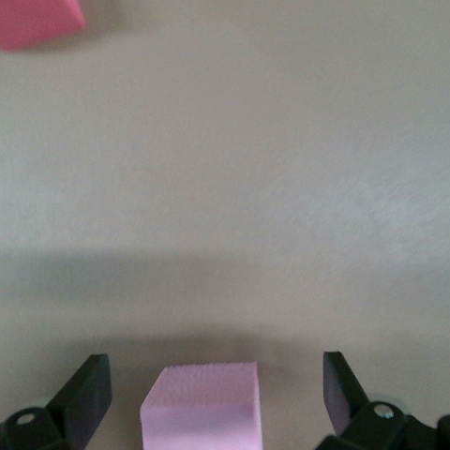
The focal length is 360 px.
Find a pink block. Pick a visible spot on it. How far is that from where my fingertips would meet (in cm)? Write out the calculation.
Where the fingertips would meet: pixel (217, 358), depth: about 16.4 cm
Pink block: pixel (198, 407), depth: about 17.6 cm
Ahead = object depth - fingertip depth = 17.6 - 16.4 = 1.2 cm
Right of the fingertips: about -1.0 cm
Down from the fingertips: about 2.9 cm
Total distance = sqrt(ahead^2 + right^2 + down^2) = sqrt(1.2^2 + (-1.0)^2 + 2.9^2) = 3.3 cm
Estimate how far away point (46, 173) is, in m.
0.247
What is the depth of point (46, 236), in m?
0.245
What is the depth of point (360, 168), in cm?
24.2
